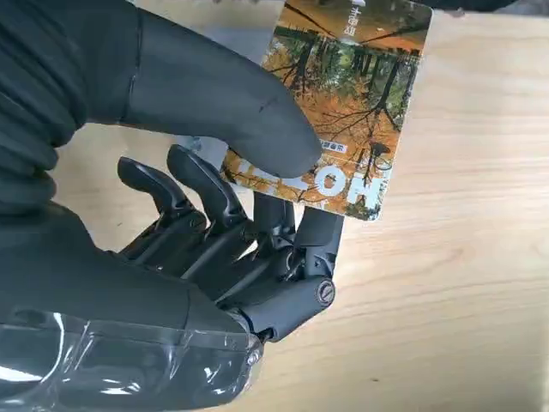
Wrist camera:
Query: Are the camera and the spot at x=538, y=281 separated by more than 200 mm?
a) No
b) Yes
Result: b)
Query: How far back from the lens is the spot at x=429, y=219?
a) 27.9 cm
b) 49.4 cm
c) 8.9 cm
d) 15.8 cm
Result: a)
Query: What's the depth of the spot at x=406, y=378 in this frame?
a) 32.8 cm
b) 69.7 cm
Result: a)
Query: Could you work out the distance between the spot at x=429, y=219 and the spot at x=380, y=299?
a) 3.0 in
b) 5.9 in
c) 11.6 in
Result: a)
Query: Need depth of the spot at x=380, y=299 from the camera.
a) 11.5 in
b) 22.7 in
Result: a)
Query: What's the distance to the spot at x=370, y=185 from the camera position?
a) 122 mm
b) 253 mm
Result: a)
